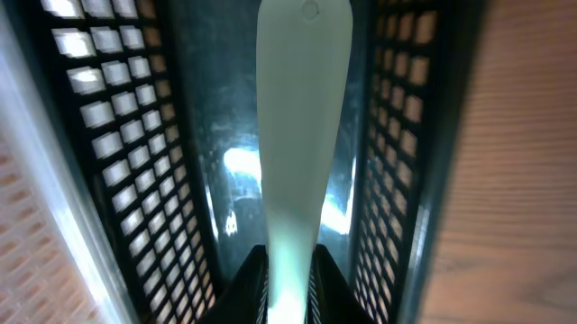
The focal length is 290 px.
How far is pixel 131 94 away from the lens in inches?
4.94

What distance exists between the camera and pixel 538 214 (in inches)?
7.33

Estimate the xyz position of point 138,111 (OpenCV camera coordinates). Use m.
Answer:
(-0.066, -0.022, 0.130)

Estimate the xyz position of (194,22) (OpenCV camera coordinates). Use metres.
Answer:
(-0.047, -0.072, 0.150)

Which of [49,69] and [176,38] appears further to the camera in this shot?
[176,38]

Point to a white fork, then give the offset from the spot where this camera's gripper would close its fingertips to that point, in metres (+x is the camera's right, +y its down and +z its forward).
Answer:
(302, 135), offset (0.004, -0.041, -0.025)

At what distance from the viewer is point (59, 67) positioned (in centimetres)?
9.3

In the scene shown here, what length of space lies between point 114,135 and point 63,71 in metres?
0.029

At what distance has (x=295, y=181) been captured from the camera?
0.239 ft

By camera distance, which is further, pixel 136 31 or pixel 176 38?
pixel 176 38

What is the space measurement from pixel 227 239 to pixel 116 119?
0.122 metres

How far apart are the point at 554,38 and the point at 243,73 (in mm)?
157

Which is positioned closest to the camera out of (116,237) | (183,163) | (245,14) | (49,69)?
(49,69)

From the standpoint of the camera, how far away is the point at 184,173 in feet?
0.563

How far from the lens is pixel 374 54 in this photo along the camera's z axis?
14.2cm

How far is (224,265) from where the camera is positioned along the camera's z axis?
0.223 meters

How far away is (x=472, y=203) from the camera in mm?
187
